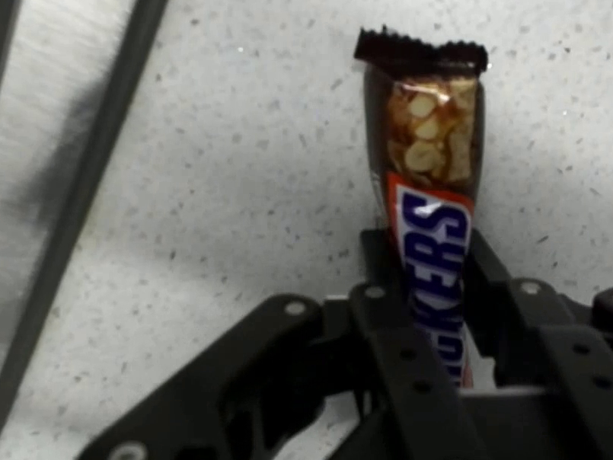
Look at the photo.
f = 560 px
please estimate depth for the brown packet @ <427, 137>
About 13.7 cm

If I'm looking through this camera, how far away is the point at <260, 17>?
About 15.1 cm

Which of the point at <297, 24> and the point at <285, 241> is the camera farther from?
The point at <285, 241>

How far from the camera would you say the point at <534, 55> is?
About 16.1 cm

Any idea how far the brown packet @ <427, 137> is from the point at <4, 21>?
About 11.4 cm

Tell me how far into the scene the point at <330, 10> sits, measured from the camera.
About 15.2 cm

how far away is the point at <4, 21> from the camera in this shot
About 14.7 cm

How far does the point at <389, 288> lie from the point of view of this shot?
About 13.3 cm

